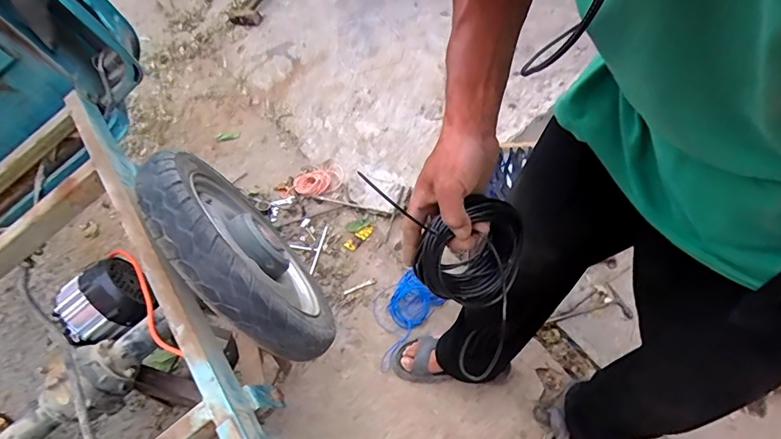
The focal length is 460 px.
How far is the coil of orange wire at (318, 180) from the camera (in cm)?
154.5
